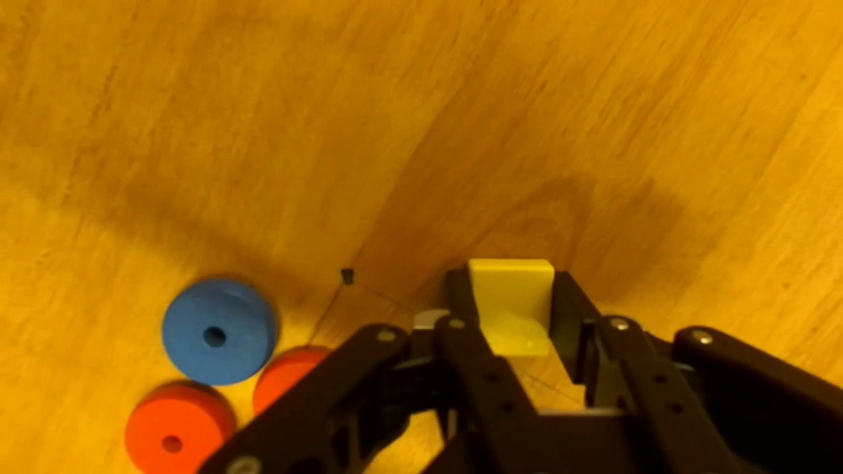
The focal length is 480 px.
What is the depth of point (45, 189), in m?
0.16
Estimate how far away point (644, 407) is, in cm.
8.9
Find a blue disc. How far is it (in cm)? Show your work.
Location: (220, 330)
Edge pixels: (162, 332), (276, 332)
Apparent size = 276 - 162 = 114 px
Real size ≈ 3.8 cm
Depth = focal length × real size / apparent size = 480 × 3.8 / 114 = 16.0 cm
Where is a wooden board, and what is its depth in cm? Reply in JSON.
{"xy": [273, 142], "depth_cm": 16.0}
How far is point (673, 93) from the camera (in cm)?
15.8
